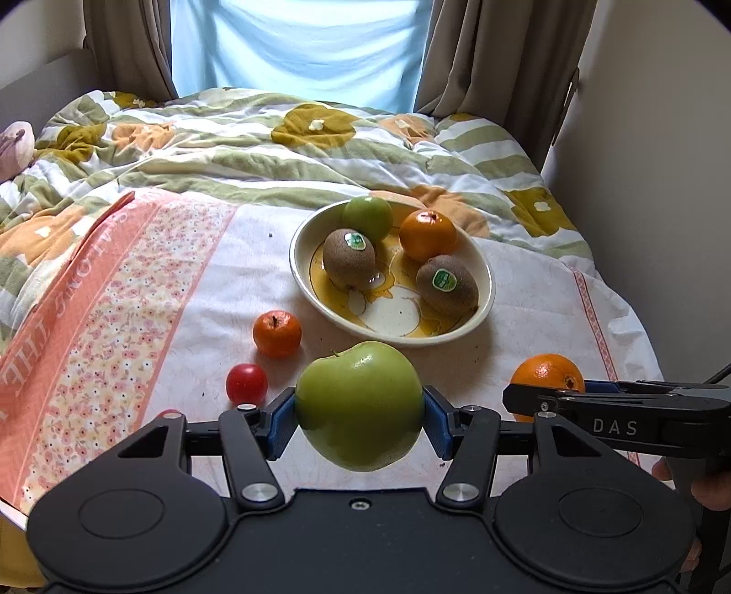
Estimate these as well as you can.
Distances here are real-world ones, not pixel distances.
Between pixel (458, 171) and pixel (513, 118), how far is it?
They're about 0.651 meters apart.
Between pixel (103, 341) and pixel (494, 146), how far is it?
They're about 1.157 meters apart.
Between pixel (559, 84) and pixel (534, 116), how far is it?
They're about 0.200 meters apart.
